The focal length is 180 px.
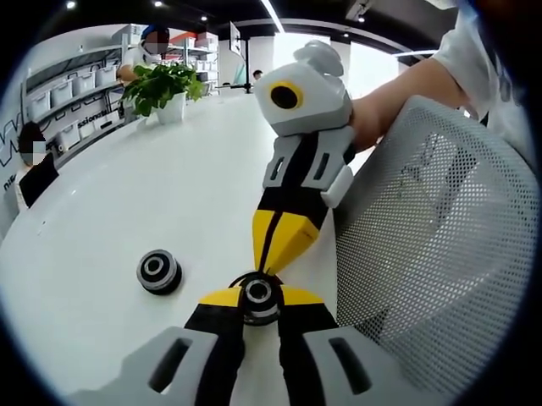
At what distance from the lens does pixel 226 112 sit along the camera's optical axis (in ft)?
2.36

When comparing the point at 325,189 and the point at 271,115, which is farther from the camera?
the point at 271,115

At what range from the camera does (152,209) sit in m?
0.22

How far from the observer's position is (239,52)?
152.7 cm

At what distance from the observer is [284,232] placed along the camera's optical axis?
0.12 metres

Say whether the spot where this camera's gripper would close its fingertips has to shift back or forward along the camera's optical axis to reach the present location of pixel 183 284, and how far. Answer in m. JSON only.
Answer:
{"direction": "forward", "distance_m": 0.023}

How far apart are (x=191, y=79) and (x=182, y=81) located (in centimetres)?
4.7

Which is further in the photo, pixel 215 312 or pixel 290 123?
pixel 290 123

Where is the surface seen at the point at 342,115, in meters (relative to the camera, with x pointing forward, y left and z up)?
(0.120, -0.059, 0.072)

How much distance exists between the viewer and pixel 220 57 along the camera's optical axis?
3.53m

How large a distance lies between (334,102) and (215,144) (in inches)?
13.27

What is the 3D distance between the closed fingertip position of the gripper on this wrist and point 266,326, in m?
0.04

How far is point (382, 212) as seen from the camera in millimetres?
167

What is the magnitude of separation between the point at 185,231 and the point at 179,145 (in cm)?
31.8

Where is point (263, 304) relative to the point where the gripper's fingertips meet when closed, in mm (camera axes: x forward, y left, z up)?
(-2, 6, -12)

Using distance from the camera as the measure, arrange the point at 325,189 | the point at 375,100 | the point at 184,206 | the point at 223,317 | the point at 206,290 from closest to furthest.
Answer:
1. the point at 223,317
2. the point at 325,189
3. the point at 206,290
4. the point at 375,100
5. the point at 184,206

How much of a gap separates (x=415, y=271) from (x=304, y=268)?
105 mm

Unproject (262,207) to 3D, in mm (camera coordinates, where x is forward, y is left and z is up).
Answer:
(146, 4, -2)

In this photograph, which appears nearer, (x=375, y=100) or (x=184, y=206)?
(x=375, y=100)

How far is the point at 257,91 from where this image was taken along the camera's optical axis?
0.424 ft

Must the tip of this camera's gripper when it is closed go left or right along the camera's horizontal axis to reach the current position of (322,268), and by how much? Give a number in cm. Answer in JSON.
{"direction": "right", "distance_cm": 4.9}

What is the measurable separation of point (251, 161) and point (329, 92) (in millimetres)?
225

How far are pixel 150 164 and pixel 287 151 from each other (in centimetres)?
32.5

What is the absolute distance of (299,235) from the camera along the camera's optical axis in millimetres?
116

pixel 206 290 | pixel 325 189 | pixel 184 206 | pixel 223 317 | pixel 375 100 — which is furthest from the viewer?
pixel 184 206

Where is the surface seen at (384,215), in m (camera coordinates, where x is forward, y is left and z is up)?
(0.163, -0.126, -0.010)

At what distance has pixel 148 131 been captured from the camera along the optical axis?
22.44 inches
